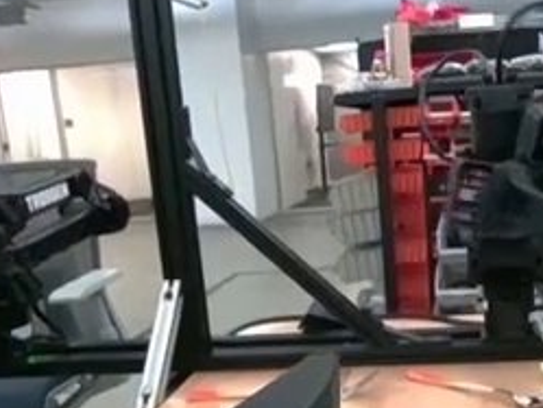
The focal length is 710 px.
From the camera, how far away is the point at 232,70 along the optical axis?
5537mm

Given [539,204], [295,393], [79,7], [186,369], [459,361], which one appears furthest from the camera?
[79,7]

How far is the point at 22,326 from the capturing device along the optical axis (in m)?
0.81

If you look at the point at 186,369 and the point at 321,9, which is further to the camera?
the point at 321,9

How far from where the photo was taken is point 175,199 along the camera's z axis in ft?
2.54

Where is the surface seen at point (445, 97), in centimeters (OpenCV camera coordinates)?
(59.0, -36.0, 234.4)

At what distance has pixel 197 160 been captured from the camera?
0.79m

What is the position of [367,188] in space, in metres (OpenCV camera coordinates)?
(0.377, -0.058, 2.724)

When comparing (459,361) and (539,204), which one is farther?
(459,361)

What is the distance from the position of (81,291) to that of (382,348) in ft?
4.59

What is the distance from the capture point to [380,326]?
2.476ft

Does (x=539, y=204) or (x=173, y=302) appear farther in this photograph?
(x=173, y=302)

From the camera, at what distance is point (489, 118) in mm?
638

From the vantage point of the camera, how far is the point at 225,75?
554.5 centimetres

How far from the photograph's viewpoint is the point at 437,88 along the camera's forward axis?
2307mm

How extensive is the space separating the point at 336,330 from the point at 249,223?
163 millimetres

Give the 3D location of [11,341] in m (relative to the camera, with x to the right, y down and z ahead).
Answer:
(-0.284, 0.155, 0.840)

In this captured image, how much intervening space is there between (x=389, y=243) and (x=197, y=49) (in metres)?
3.32

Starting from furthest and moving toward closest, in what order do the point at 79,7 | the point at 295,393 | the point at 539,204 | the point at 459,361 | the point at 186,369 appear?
the point at 79,7, the point at 186,369, the point at 459,361, the point at 539,204, the point at 295,393

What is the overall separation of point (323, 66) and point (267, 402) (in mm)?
5516

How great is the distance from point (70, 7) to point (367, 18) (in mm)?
2056

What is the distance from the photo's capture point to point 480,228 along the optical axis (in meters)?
0.57

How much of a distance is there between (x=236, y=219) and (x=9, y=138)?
499.7 centimetres
